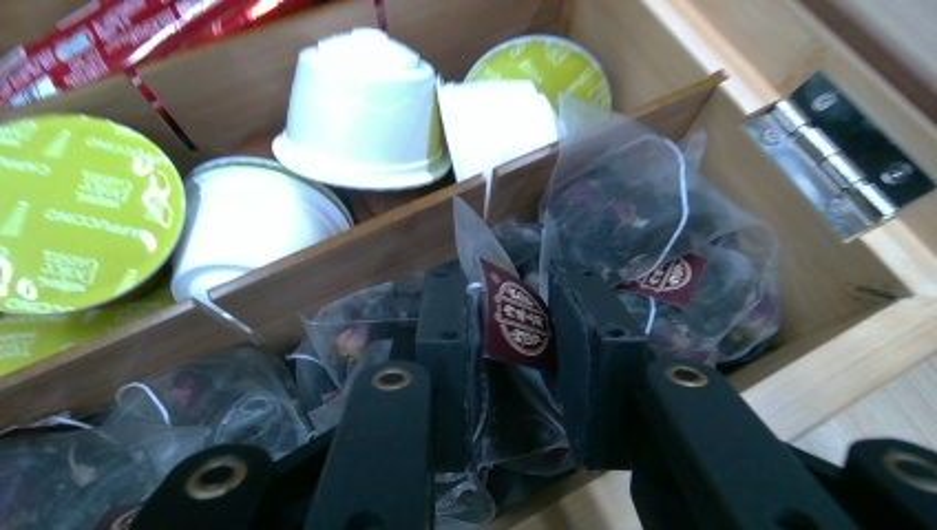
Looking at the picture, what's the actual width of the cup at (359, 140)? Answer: 4.0 cm
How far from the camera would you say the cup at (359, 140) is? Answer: 12.6 cm
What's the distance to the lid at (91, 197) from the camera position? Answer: 11.6 cm
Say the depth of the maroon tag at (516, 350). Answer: 8.6 cm
